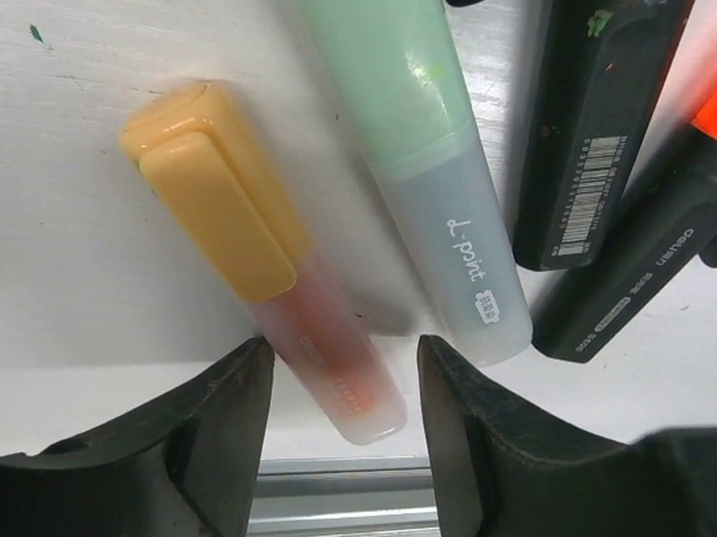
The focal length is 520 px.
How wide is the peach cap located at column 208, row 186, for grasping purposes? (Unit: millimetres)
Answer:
Around 21 mm across.
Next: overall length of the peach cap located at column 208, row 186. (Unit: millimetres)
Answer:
I'd put the peach cap located at column 208, row 186 at 45 mm.
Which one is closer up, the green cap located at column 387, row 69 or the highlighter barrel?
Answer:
It's the green cap.
